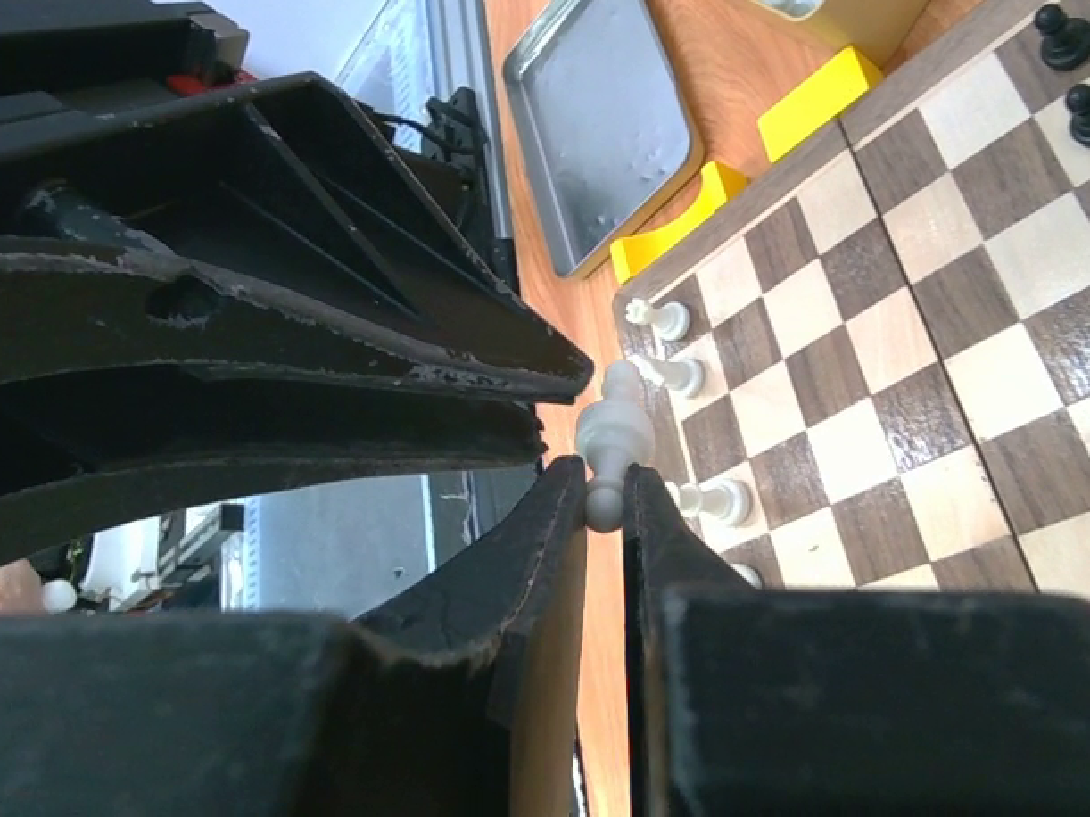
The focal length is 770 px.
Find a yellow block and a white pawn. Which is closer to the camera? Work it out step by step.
Yellow block: at (846, 77), depth ≈ 30.6 cm
White pawn: at (668, 318), depth ≈ 34.8 cm
Comparison: 30.6 < 34.8
Closer to the camera: yellow block
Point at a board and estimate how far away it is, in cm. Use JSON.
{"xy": [973, 411], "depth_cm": 24.9}
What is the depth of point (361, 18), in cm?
75.7
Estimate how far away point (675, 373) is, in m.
0.333
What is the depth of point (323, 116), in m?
0.148
